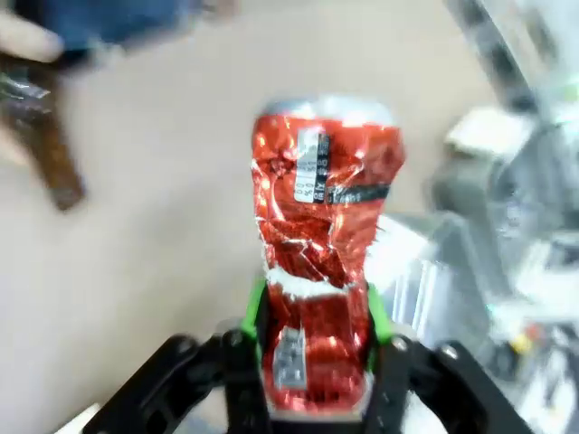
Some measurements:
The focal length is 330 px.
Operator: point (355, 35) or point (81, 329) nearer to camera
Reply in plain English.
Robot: It looks like point (81, 329) is nearer.
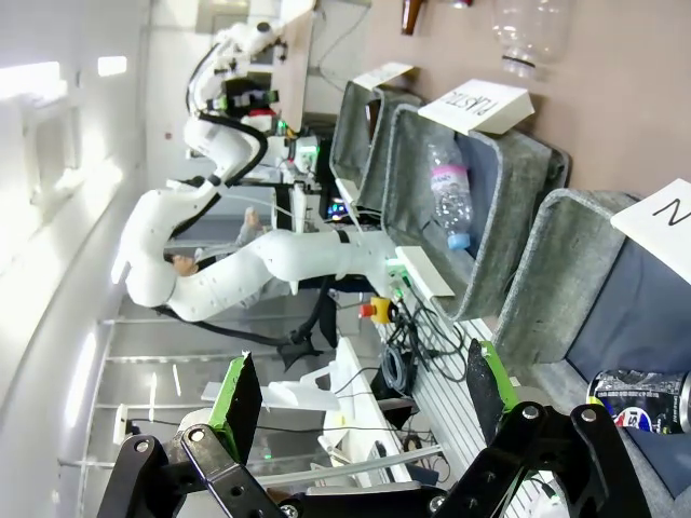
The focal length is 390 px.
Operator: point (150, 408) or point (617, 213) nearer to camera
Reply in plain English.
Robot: It looks like point (617, 213) is nearer.
